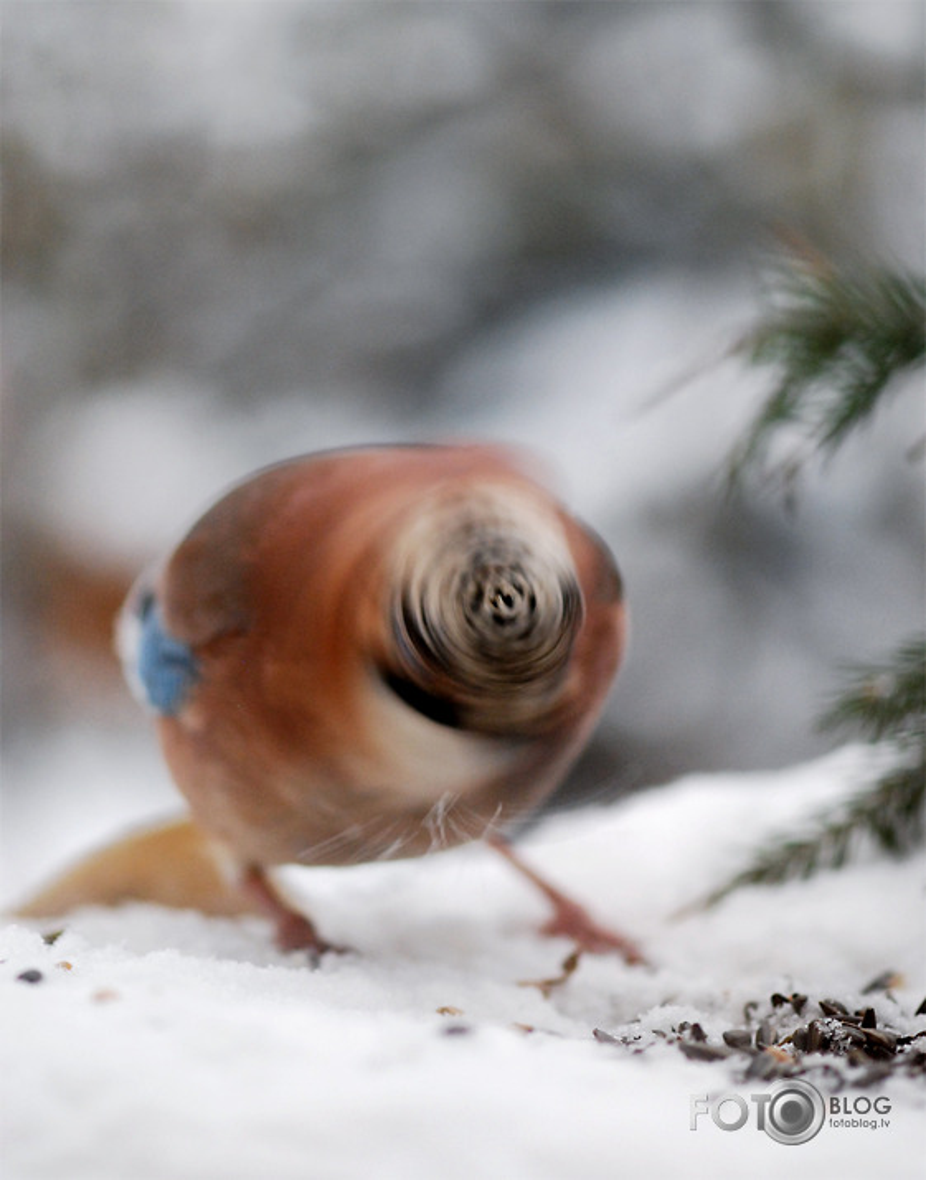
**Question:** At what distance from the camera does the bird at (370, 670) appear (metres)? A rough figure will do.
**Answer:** 0.46 metres.

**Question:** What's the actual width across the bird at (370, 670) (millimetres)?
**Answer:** 155 millimetres.

